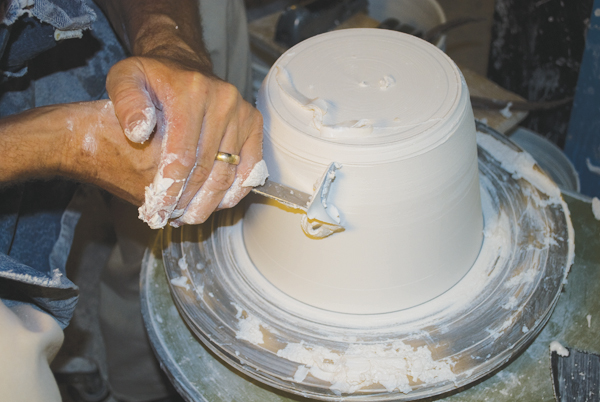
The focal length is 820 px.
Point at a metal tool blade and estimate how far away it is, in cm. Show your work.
Location: (306, 200)
Edges: (252, 189), (336, 208)
Apparent span = √((336 - 252)² + (208 - 189)²) = 86 px
Real span ≈ 6.4 cm
Depth = focal length × real span / apparent span = 820 × 6.4 / 86 = 61.0 cm
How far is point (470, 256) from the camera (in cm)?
68.6
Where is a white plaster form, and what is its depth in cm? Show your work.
Location: (378, 174)
Edges: (366, 30), (372, 312)
Apparent span = √((372 - 366)² + (312 - 30)²) = 282 px
Real span ≈ 21.9 cm
Depth = focal length × real span / apparent span = 820 × 21.9 / 282 = 63.7 cm
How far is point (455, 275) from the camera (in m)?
0.674
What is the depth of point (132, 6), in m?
0.804
